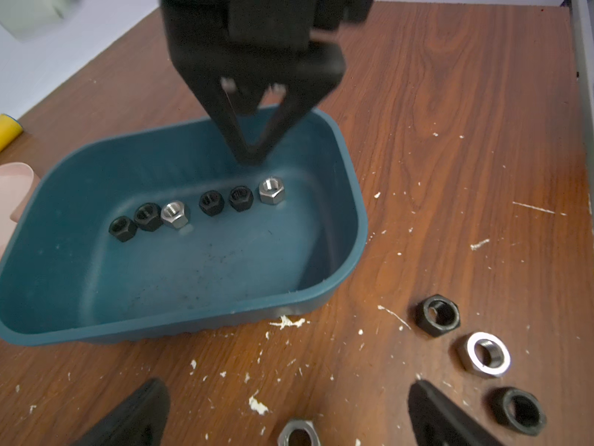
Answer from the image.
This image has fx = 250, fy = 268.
Input: Which side edge of the frame is the silver nut near (490,367) farthest from: right or left?
Output: left
Input: If a plan requires the black nut near (438,312) to be right of the gripper in the camera view, is that requirement met?
Output: yes
